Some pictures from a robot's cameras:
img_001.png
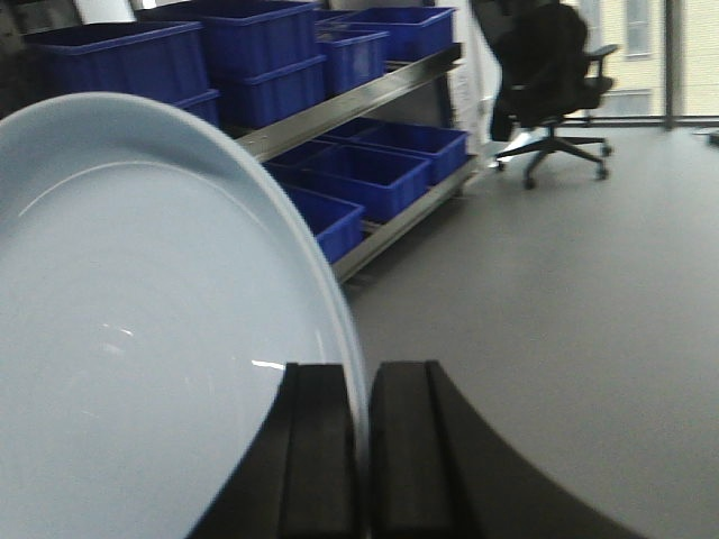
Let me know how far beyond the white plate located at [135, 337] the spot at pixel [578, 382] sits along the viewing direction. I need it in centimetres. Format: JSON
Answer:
{"result_cm": 134}
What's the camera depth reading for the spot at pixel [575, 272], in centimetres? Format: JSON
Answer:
{"result_cm": 205}
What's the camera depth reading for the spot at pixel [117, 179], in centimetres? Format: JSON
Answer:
{"result_cm": 18}
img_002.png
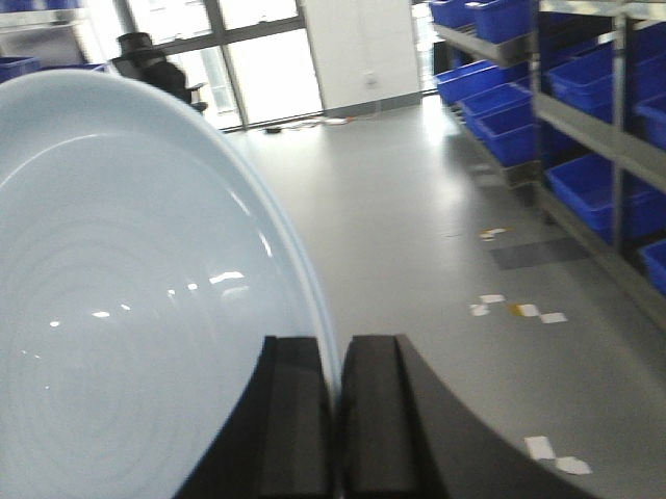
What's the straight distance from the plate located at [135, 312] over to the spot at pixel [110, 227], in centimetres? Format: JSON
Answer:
{"result_cm": 3}
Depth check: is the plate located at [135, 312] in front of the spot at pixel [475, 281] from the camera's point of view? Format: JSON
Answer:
{"result": true}
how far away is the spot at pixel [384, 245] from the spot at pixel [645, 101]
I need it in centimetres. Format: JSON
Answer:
{"result_cm": 124}
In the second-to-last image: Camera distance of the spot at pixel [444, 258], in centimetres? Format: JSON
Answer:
{"result_cm": 235}
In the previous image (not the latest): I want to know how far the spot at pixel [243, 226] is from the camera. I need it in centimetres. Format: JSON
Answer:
{"result_cm": 17}
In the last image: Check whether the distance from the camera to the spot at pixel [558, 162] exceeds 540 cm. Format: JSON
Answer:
{"result": false}
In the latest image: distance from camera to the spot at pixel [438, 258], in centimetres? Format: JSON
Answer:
{"result_cm": 216}
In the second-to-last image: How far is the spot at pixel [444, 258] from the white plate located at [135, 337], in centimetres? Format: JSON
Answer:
{"result_cm": 219}
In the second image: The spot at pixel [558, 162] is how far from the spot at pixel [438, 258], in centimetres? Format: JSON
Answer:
{"result_cm": 67}
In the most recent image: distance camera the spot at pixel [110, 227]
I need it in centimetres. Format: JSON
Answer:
{"result_cm": 17}
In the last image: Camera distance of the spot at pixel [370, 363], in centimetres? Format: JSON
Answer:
{"result_cm": 10}
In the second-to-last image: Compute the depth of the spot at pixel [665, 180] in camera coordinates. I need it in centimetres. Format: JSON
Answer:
{"result_cm": 261}
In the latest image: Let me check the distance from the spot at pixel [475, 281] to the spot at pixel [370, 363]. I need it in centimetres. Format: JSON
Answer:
{"result_cm": 194}
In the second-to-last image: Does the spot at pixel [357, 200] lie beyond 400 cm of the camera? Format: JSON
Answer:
{"result": false}
